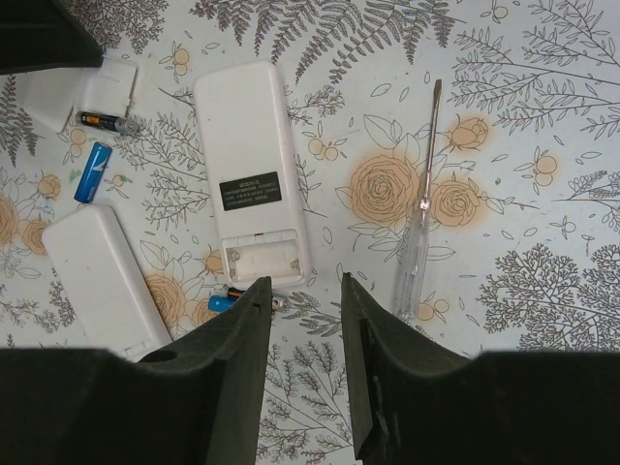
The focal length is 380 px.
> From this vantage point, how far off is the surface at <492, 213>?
0.215 metres
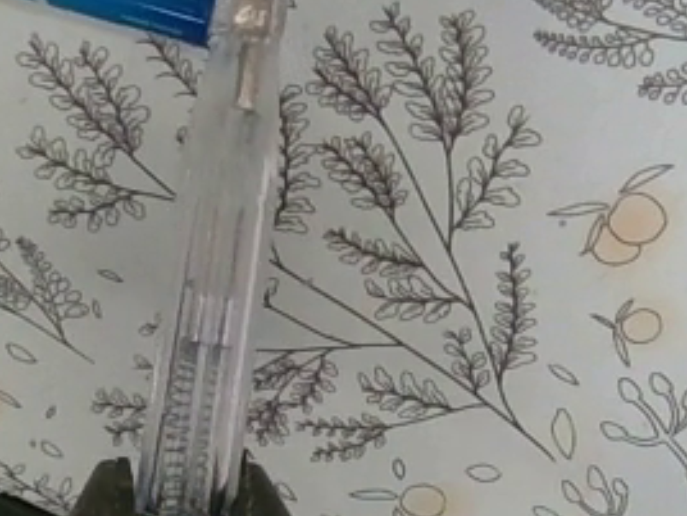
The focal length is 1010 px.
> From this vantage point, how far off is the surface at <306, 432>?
0.199 metres
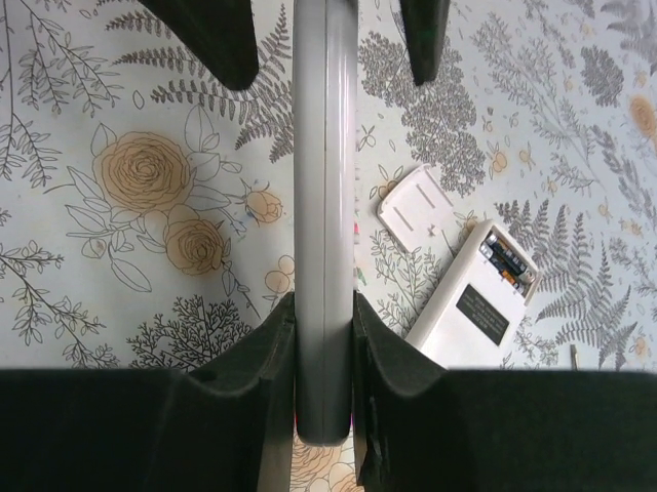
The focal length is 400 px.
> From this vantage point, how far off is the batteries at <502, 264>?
0.244 metres
